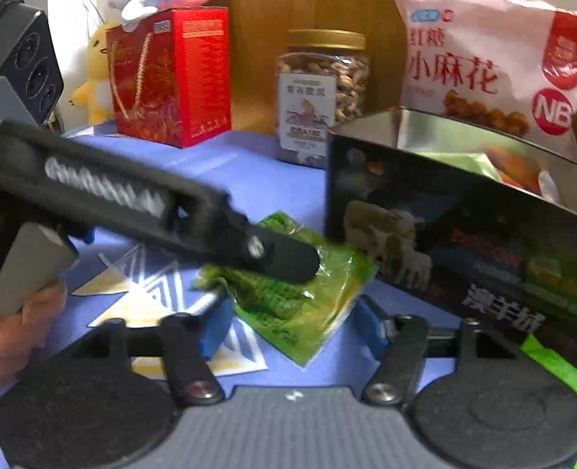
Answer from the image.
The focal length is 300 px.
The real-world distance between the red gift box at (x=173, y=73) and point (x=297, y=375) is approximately 36.6cm.
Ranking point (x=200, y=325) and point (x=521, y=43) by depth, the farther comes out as point (x=521, y=43).
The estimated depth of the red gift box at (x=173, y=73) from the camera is 32.8cm.
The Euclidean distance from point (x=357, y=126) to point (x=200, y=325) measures 15.6cm.
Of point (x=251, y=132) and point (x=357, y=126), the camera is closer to point (x=357, y=126).
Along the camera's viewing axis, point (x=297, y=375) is 12.6cm out.
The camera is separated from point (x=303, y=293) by 15.1cm.
